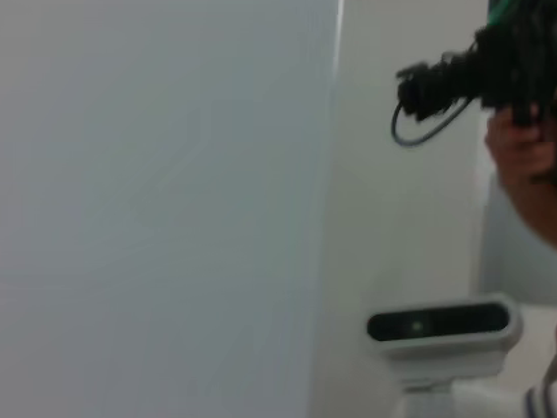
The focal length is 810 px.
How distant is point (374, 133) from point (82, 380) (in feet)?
3.915

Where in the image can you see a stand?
(442,325)

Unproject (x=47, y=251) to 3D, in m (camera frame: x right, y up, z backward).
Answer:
(-0.230, -0.042, -0.795)

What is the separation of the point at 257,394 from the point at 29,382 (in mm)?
221

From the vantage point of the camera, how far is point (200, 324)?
78.3cm

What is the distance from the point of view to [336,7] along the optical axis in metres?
0.824

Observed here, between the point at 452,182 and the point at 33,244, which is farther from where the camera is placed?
the point at 452,182

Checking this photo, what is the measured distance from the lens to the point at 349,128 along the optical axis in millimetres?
1849

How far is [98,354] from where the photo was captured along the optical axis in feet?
2.557

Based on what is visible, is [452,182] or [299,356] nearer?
[299,356]

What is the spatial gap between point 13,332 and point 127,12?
1.123 feet

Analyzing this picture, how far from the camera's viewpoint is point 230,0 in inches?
32.57

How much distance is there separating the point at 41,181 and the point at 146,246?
0.126 metres

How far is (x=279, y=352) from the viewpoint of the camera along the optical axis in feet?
2.556

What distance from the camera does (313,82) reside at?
815mm

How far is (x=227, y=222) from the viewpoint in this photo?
0.797 metres

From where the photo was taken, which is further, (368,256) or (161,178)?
(368,256)

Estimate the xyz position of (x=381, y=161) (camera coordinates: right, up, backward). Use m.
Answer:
(0.232, 0.108, -1.840)
